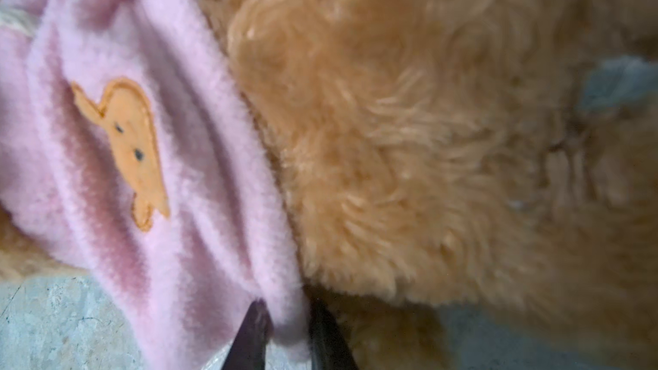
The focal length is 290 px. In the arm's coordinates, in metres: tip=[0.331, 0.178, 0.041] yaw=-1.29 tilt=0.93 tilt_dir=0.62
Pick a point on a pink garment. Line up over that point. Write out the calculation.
Pink garment: pixel (129, 120)
Where the gripper would land: (283, 317)
Gap right in the image ≈ -0.019 m
Gap up in the image ≈ 0.045 m
Image right, in the arm's axes = (cos(yaw), sin(yaw)) = (cos(-1.29), sin(-1.29)) = (0.277, -0.961)
Image up, in the arm's axes = (-sin(yaw), cos(yaw)) = (0.961, 0.277)
Move = gap right × image right + gap up × image up = -0.019 × (0.277, -0.961) + 0.045 × (0.961, 0.277) = (0.038, 0.031) m
New position = tip + move = (0.331, 0.178) + (0.038, 0.031) = (0.369, 0.209) m
Distance to move = √(0.038² + 0.031²) = 0.049 m
Lined up to begin with (within 0.02 m)? 0.049 ≥ 0.02, so no
